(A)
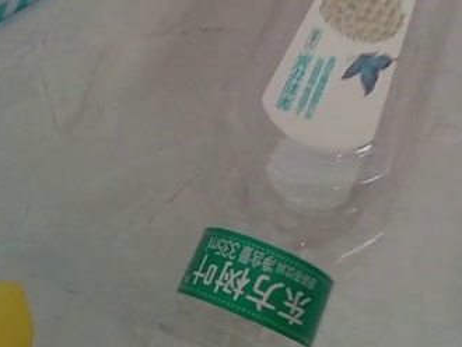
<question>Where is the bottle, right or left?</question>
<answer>Right</answer>
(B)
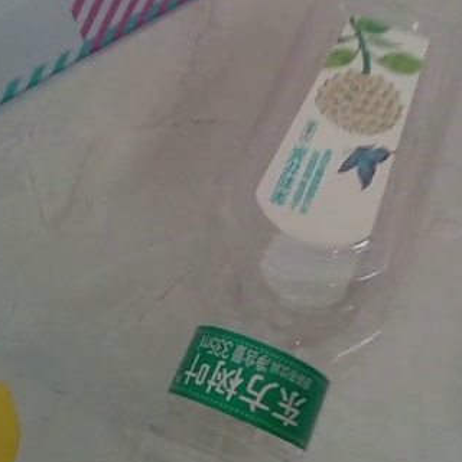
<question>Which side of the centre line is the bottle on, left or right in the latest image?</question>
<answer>Right</answer>
